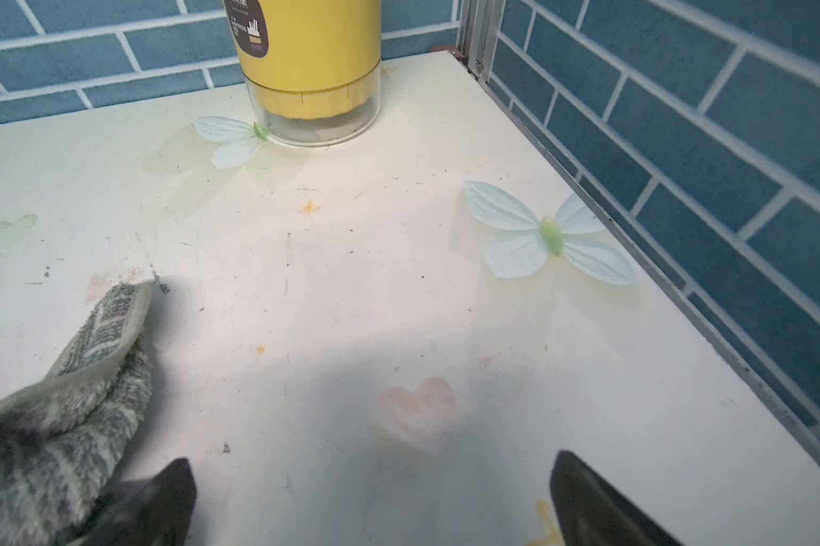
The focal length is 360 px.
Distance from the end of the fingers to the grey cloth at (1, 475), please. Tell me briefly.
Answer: My estimate: 4.9 inches.
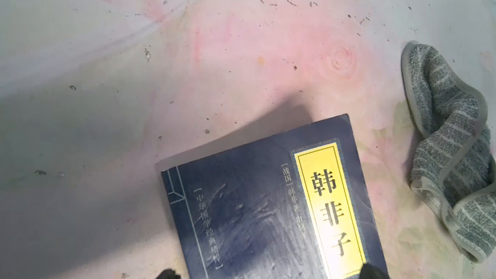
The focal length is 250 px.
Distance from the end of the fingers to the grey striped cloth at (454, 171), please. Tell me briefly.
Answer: My estimate: 9.0 inches.
